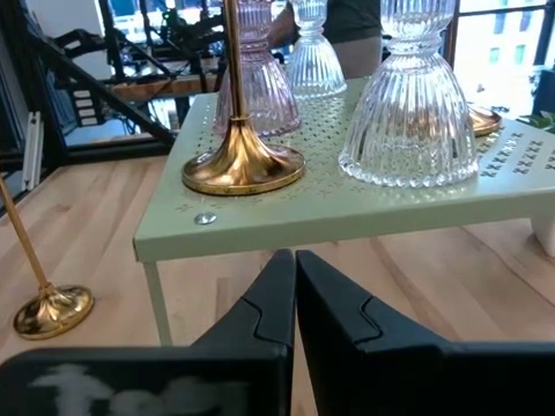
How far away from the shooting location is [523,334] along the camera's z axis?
0.28 meters

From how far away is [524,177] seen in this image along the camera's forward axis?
175 mm

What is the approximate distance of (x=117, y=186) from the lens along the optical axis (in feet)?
1.99

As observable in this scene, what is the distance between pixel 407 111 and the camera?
0.552ft

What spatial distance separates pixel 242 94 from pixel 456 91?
0.10 m

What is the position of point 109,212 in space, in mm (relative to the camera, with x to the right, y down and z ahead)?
(-238, 6, 523)

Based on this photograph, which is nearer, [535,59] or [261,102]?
[261,102]

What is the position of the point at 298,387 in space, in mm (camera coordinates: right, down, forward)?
(15, 123, 257)

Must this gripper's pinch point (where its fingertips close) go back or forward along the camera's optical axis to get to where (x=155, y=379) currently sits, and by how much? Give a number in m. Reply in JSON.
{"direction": "back", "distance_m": 0.076}

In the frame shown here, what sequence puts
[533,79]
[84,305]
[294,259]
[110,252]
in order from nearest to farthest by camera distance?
[294,259]
[84,305]
[110,252]
[533,79]

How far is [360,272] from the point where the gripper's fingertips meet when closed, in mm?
270

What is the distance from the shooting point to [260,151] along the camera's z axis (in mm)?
187

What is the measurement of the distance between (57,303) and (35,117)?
0.47m

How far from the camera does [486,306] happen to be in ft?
1.03

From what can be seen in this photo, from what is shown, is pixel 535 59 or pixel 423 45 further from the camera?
pixel 535 59

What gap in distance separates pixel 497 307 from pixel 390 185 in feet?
0.68

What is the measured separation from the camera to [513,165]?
187 mm

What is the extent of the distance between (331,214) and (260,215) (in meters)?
0.03

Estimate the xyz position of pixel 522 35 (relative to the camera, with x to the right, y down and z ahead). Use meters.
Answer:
(2.246, -1.589, 3.494)

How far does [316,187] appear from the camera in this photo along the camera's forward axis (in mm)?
181

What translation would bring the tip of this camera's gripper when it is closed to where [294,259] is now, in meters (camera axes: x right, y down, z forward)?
(-0.003, -0.006, -0.011)

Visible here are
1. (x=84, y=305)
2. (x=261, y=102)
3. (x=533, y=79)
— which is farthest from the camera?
(x=533, y=79)

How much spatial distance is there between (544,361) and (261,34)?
0.26m

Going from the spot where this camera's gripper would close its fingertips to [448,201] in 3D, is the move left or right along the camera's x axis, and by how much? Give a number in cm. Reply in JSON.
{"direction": "right", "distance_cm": 6.4}

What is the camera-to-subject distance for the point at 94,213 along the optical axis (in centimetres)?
52.3

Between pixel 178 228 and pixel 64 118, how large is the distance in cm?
68.7
